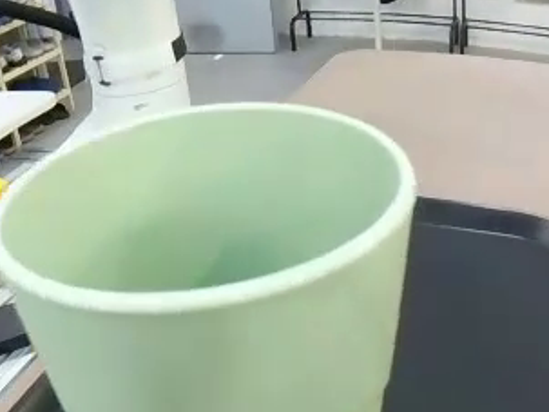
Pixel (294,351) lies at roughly 10.2 cm from the camera.
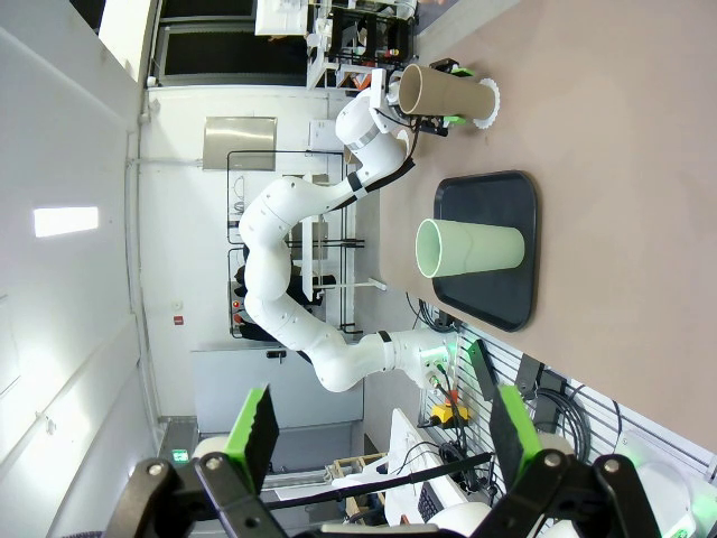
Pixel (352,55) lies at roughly 285.0 cm from the camera.
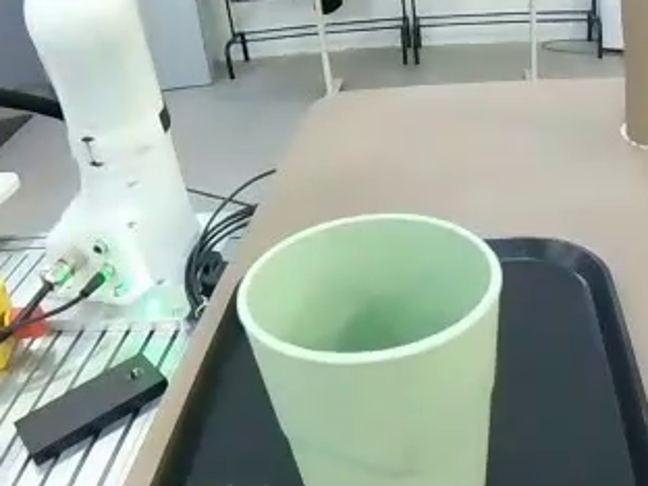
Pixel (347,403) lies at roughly 21.9 cm from the camera.
